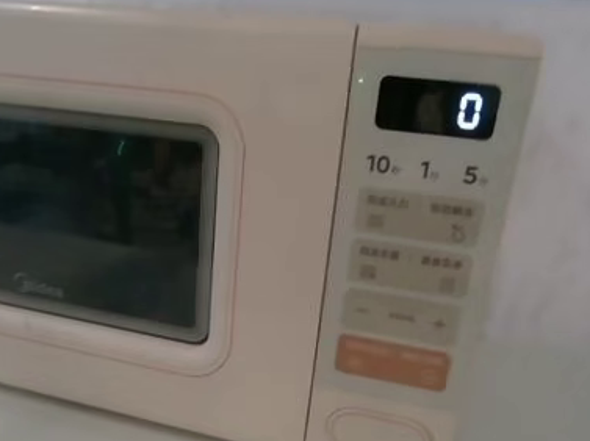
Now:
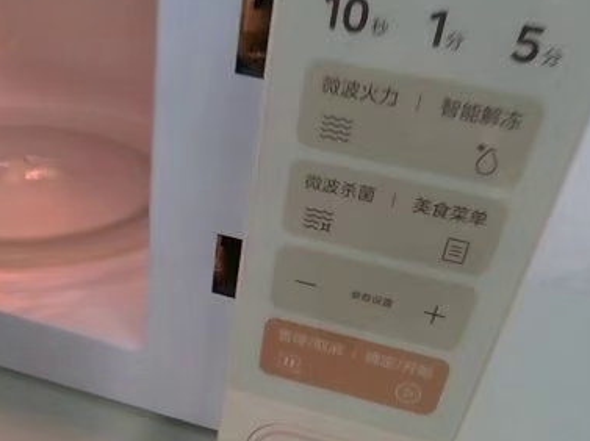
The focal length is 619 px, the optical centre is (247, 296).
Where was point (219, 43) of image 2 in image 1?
[312, 180]
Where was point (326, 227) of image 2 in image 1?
[372, 276]
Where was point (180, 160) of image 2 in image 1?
[289, 242]
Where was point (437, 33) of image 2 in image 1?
[425, 172]
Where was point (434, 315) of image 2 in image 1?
[438, 324]
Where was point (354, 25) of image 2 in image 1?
[382, 169]
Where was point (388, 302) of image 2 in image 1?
[411, 318]
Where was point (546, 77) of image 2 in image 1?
[482, 190]
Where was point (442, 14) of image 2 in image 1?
[426, 163]
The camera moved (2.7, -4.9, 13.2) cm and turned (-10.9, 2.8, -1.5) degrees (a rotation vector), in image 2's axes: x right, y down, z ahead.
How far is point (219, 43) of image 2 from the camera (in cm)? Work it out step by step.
Match in image 1: (312, 180)
Lens distortion: small
Corrected for the turn = (312, 180) rotated by (10.9, -2.8, 1.5) degrees = (289, 54)
Shift in x = 289 - 219 = 70 px
Pixels from centre = 289 - 247 = 42 px
Depth = (focal length × move right - pixels from centre × move ahead) / shift = (619 × 2.7 - 42 × 13.2) / 70 = (1671.3 - 554.4) / 70 = 1116.9 / 70 = 16.0 cm
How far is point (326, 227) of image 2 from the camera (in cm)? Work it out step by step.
Match in image 1: (372, 276)
Lens distortion: small
Corrected for the turn = (372, 276) rotated by (10.9, -2.8, 1.5) degrees = (345, 160)
Shift in y = 160 - 227 = -67 px
Pixels from centre = 160 - 296 = -136 px
Depth = (focal length × move down - pixels from centre × move ahead) / shift = (619 × (-4.9) - (-136) × 13.2) / (-67) = (-3033.1 - (-1795.2)) / (-67) = -1237.9 / (-67) = 18.5 cm
